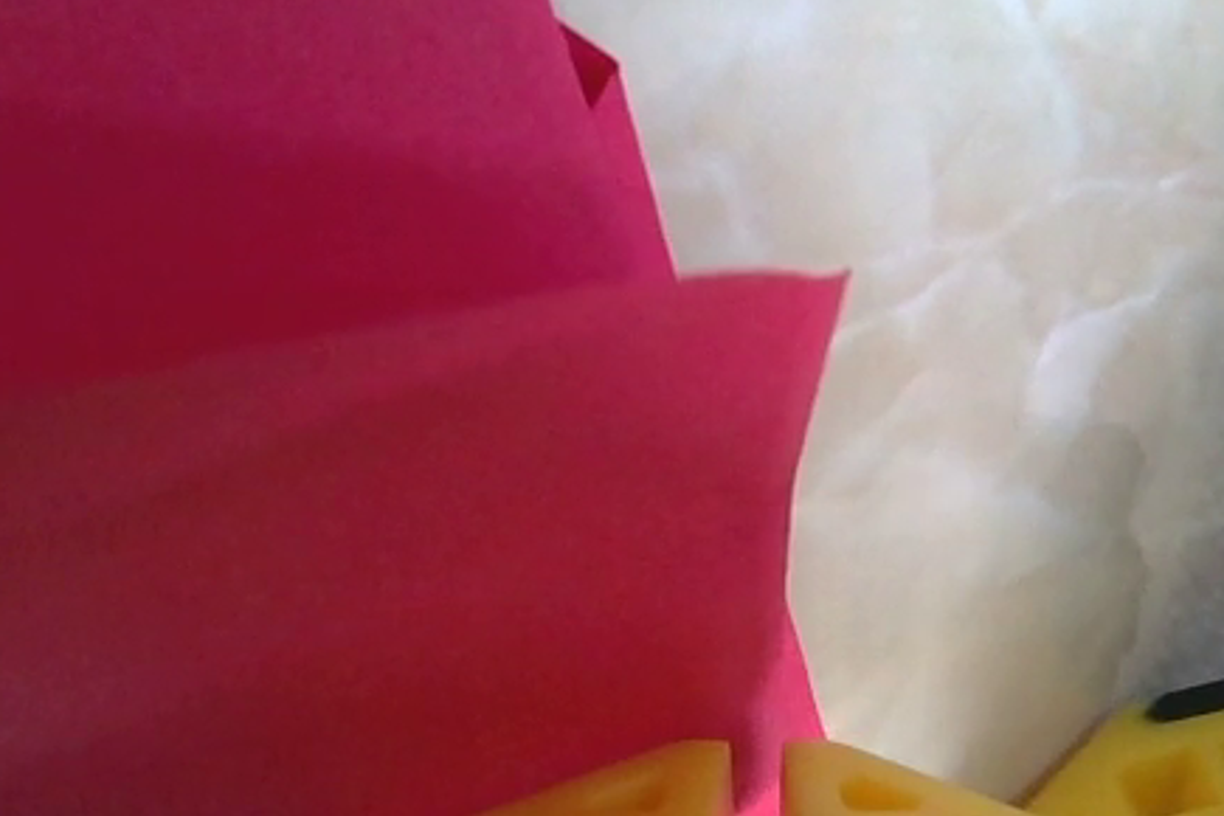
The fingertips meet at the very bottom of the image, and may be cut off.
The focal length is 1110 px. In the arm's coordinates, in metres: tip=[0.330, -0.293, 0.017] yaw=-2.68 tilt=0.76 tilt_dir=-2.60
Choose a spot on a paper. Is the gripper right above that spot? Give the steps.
Paper: pixel (285, 547)
Spot straight below the gripper: (753, 790)
Gap right in the image ≈ -0.033 m
Gap up in the image ≈ 0.037 m
Image right, in the arm's axes = (cos(yaw), sin(yaw)) = (cos(-2.68), sin(-2.68)) = (-0.895, -0.445)
Image up, in the arm's axes = (-sin(yaw), cos(yaw)) = (0.445, -0.895)
Move = gap right × image right + gap up × image up = -0.033 × (-0.895, -0.445) + 0.037 × (0.445, -0.895) = (0.046, -0.018) m
Target = tip + move = (0.330, -0.293) + (0.046, -0.018) = (0.376, -0.311) m
Distance to move = √(0.046² + (-0.018)²) = 0.049 m
Lined up (within 0.02 m)? 0.049 ≥ 0.02, so no
